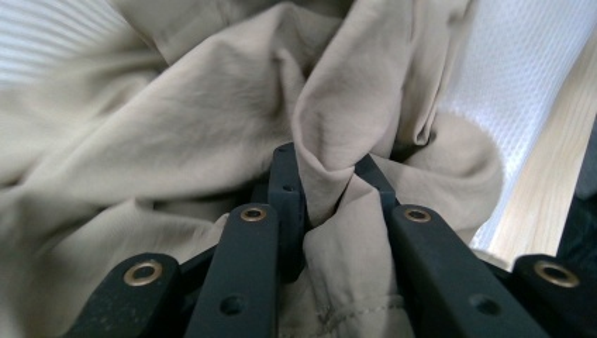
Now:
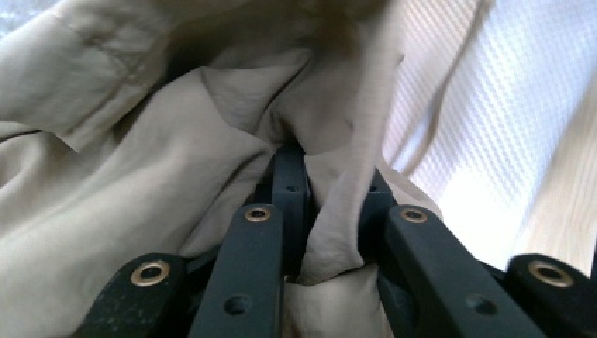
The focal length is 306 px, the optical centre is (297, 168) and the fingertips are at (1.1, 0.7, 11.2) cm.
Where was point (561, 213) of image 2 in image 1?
[551, 149]
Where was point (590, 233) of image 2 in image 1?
[575, 165]
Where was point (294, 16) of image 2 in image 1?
out of view
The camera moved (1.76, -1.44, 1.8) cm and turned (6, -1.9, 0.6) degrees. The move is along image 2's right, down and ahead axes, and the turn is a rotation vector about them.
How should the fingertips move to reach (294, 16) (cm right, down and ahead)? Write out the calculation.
In image 1: out of view, so can't triangulate
Depth by eye ≈ 9.1 cm
Right of the camera = (x - centre x) * depth / focal length = (294 - 297) * 9.1 / 306 = -0.1 cm
Down from the camera = (y - centre y) * depth / focal length = (16 - 168) * 9.1 / 306 = -4.5 cm
From the fingertips = (right, down, depth) - fingertips = (-0.1, -4.5, 9.1) - (1.1, 0.7, 11.2) = (-1.2, -5.2, -2.1) cm
Would the fingertips close on that exact spot? no
